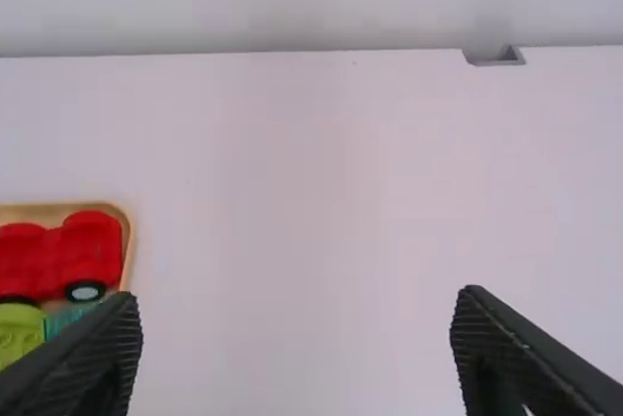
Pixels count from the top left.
<question>how far is the red wheeled block at <52, 257> off the gripper centerline, left or right (cm)?</question>
<answer>left 16.9</answer>
<question>With 40 cm more along my pointing direction, would I still be short of the red wheeled block at <52, 257>?</question>
<answer>no</answer>
